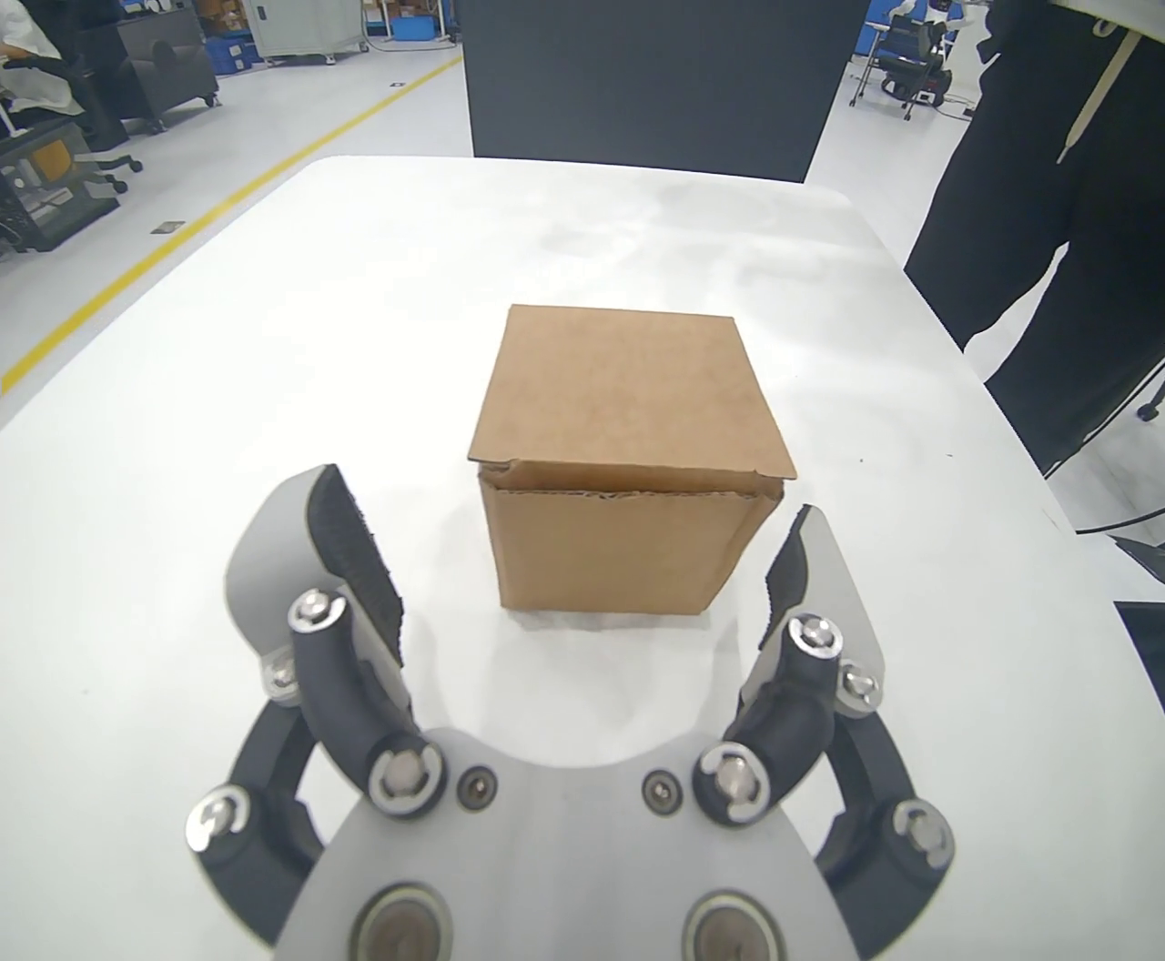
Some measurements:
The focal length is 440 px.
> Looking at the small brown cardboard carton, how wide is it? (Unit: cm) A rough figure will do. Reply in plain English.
To fit around the small brown cardboard carton, the fingers should spread 8 cm.
